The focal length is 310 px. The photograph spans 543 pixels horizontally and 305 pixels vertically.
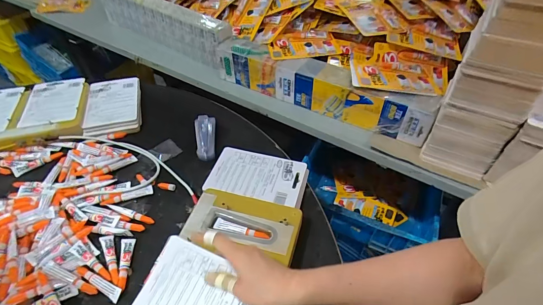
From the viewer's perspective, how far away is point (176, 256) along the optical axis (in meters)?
0.425

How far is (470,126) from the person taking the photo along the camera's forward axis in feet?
1.836

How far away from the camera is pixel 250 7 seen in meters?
0.946

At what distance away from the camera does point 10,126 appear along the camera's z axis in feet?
2.210

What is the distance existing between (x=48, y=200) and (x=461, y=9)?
105.6 cm

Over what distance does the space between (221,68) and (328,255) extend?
0.574m

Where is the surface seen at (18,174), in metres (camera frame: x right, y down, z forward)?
(-0.503, 0.044, 0.621)

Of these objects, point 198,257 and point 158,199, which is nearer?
point 198,257

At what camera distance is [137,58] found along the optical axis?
3.176 ft

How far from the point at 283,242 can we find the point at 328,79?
39.9 centimetres

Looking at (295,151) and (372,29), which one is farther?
(295,151)

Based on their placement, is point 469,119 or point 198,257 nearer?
point 198,257

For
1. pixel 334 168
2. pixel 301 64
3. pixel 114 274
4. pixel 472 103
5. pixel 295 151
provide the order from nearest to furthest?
pixel 114 274 → pixel 472 103 → pixel 301 64 → pixel 334 168 → pixel 295 151

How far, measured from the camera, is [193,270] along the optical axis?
41.0cm

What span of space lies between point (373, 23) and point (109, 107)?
0.698 meters

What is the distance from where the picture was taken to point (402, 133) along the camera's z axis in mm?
660

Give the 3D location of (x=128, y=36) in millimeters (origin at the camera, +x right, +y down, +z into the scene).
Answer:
(-480, -389, 1052)

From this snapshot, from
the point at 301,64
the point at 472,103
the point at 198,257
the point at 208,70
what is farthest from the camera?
the point at 208,70

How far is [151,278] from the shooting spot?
0.422 metres

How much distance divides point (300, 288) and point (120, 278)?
11.17 inches

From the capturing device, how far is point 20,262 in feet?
1.541

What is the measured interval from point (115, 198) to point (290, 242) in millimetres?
330

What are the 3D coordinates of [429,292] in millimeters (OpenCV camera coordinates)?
(168, 150, 332)
